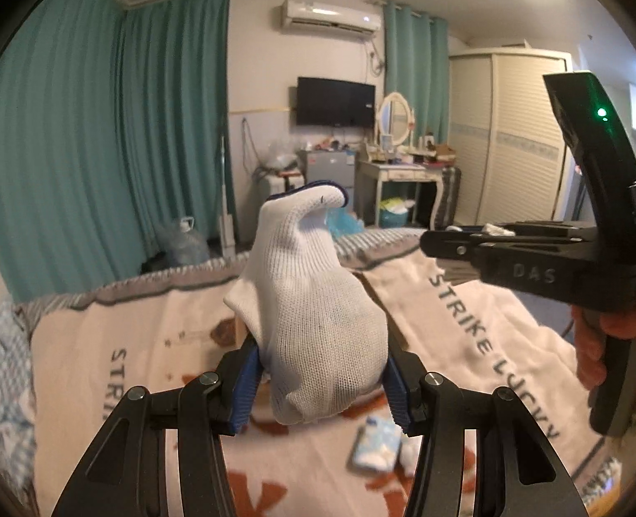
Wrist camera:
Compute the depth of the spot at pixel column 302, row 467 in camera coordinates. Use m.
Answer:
0.249 m
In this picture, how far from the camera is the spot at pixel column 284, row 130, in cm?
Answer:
193.0 cm
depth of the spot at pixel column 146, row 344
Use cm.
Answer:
39.5 cm
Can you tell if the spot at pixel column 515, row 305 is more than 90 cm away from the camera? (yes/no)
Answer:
no
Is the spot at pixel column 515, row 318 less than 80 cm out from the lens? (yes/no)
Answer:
yes
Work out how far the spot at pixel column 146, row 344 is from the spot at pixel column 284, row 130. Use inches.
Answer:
77.5 in
